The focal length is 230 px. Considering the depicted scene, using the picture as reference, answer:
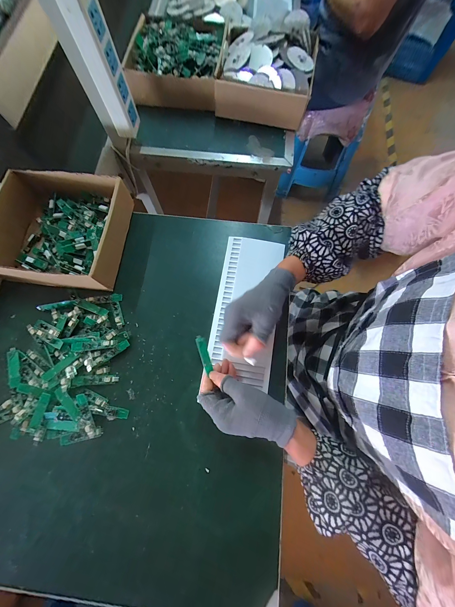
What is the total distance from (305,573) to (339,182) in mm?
1836

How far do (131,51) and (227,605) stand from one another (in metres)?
0.983

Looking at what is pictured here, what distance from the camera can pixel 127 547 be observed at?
320 mm

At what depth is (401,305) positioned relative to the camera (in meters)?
0.236

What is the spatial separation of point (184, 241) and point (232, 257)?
0.100 meters

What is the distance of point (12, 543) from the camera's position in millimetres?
322

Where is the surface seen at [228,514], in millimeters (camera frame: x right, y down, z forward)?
(1, 305, 329)

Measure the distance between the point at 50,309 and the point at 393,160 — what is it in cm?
221.5

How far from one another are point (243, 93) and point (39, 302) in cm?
56.4

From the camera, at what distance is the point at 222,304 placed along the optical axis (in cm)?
40.8

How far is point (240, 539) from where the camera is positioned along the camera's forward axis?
32.2 cm

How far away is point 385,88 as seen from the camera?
1546mm

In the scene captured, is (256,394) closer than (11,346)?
Yes

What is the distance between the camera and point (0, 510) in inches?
13.02

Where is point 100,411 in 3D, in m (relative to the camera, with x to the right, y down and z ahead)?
(-0.200, 0.170, 0.359)

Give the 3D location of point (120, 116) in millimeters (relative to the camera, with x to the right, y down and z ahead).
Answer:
(-204, -355, 434)

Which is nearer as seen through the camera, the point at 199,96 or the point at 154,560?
the point at 154,560

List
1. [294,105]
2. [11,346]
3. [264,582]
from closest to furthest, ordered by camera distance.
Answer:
[264,582] → [11,346] → [294,105]

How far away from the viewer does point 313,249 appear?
0.333m

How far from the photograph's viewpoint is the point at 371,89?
2.836ft

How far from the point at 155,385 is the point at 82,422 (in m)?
0.115

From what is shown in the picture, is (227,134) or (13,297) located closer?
(13,297)

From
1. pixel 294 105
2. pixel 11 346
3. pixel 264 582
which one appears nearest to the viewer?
pixel 264 582
